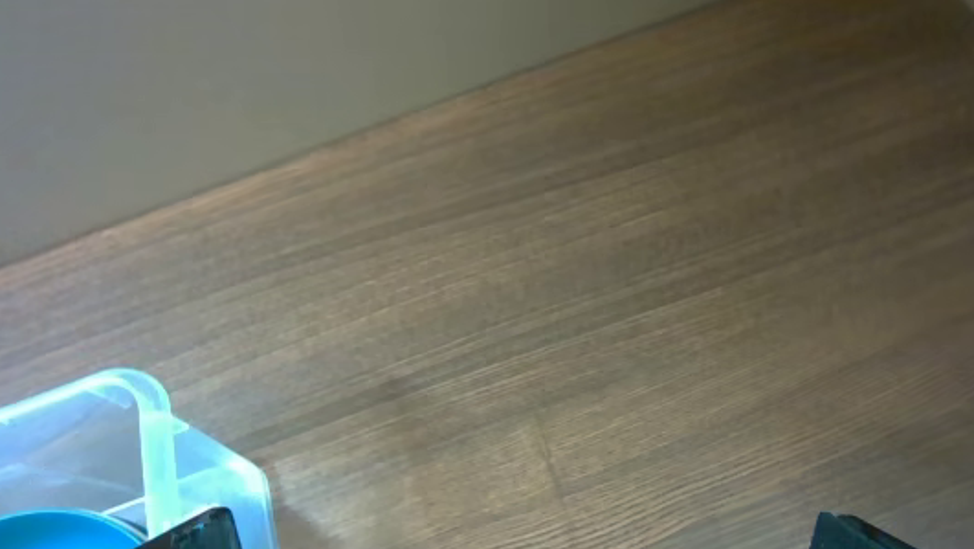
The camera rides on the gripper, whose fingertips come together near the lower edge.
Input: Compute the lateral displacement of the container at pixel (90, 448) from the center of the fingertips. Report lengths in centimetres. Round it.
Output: left 24
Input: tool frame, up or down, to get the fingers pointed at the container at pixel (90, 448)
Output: down
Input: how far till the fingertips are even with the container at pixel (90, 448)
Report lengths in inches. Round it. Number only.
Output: 7
